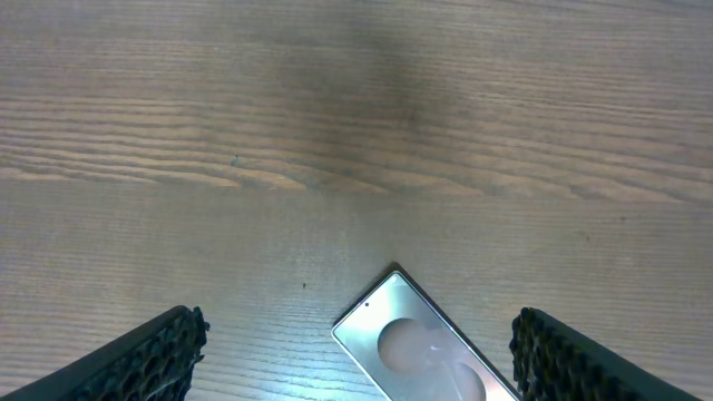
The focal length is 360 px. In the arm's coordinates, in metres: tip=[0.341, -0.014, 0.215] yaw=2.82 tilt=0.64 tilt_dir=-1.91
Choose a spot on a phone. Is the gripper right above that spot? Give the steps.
Phone: pixel (394, 332)
Spot straight below the gripper: (352, 287)
Error right in the picture ≈ 0.036 m
Error up in the picture ≈ -0.036 m
Picture right, in the arm's axes = (cos(yaw), sin(yaw)) = (cos(2.82), sin(2.82)) = (-0.949, 0.316)
Picture up, in the arm's axes = (-sin(yaw), cos(yaw)) = (-0.316, -0.949)
Move = error right × picture right + error up × picture up = 0.036 × (-0.949, 0.316) + (-0.036) × (-0.316, -0.949) = (-0.023, 0.046) m
Goal = tip + move = (0.341, -0.014) + (-0.023, 0.046) = (0.318, 0.032) m
Distance to move = √((-0.023)² + 0.046²) = 0.051 m
Lined up (within 0.02 m)? 0.051 ≥ 0.02, so no
